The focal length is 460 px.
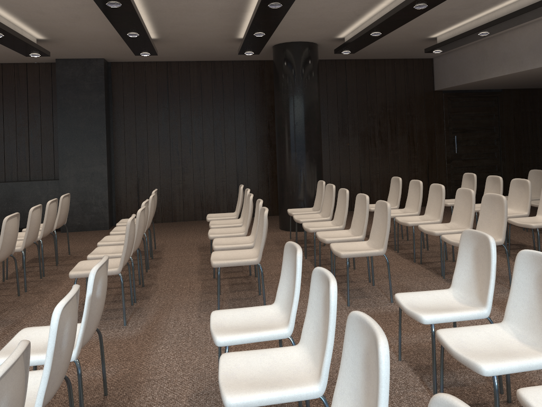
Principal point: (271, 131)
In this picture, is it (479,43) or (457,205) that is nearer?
(457,205)

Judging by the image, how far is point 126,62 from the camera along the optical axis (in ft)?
29.5

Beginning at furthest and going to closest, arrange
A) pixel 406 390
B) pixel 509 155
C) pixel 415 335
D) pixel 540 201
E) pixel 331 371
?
pixel 509 155
pixel 540 201
pixel 415 335
pixel 331 371
pixel 406 390

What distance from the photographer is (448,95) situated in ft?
32.8

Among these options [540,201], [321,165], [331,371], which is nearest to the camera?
[331,371]

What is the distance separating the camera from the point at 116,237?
5.43 m

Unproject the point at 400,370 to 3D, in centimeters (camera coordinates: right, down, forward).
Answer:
(85, 156, 304)

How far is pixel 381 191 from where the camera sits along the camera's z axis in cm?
973

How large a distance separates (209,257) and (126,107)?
404cm

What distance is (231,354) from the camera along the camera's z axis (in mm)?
2321

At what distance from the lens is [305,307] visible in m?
4.23

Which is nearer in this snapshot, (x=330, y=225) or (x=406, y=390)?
(x=406, y=390)

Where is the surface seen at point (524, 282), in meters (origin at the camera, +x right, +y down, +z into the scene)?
(1.38, 0.82, 2.52)

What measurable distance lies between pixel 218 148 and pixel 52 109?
3.22 meters

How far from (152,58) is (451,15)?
5.26 meters

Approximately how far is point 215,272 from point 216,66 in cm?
482

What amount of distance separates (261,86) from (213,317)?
6871 millimetres

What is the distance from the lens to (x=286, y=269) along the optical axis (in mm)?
2955

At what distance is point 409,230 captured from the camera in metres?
7.47

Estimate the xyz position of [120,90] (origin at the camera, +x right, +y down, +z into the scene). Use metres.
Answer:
(-2.91, -0.80, 8.97)

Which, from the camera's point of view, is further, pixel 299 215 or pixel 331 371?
pixel 299 215

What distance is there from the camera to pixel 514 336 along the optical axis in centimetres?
245

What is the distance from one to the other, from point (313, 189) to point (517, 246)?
3062 mm
